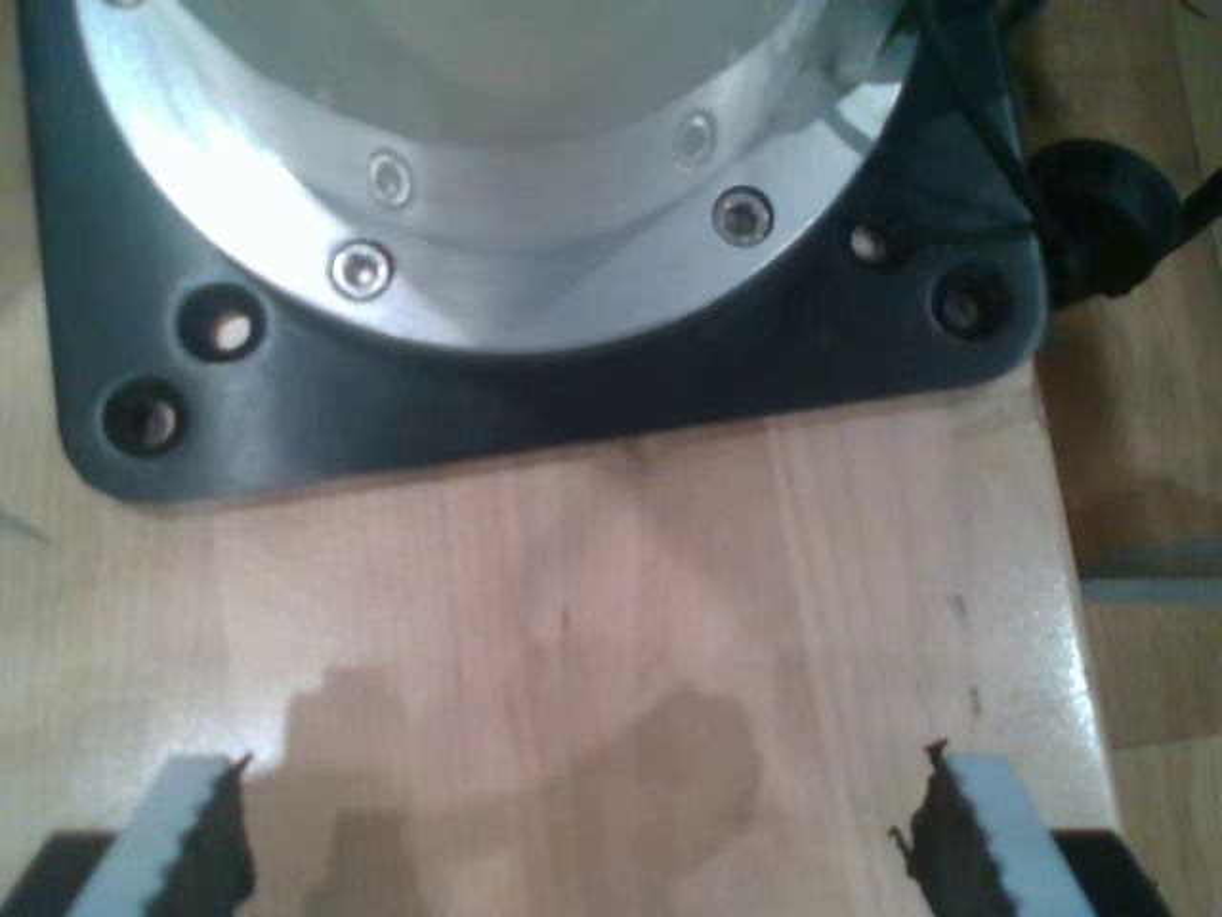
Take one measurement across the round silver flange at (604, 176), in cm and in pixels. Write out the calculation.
Real size ≈ 9.6 cm
Edge pixels: (151, 176), (852, 176)
Size in the image = 852 − 151 = 701 px
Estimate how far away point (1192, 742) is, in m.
0.911
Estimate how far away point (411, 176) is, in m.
0.110
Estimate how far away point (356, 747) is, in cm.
17.2
